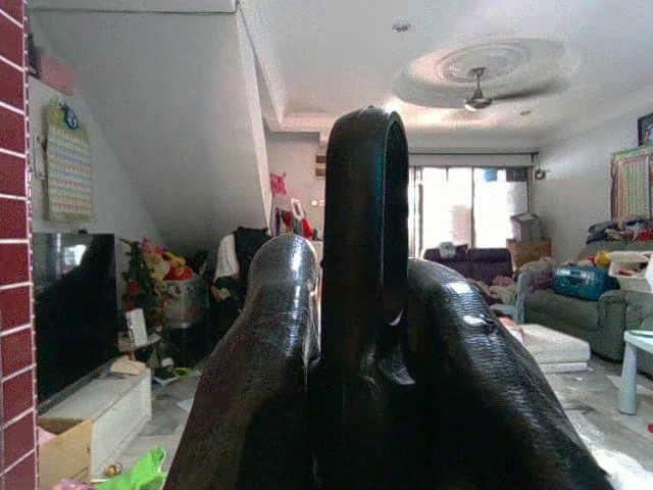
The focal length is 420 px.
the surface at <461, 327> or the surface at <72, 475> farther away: The surface at <72, 475>.
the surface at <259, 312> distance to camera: 2.8 in.
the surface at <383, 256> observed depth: 2.8 in.
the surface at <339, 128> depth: 3.2 in.
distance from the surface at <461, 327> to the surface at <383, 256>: 0.7 in.
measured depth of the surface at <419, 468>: 2.6 in.
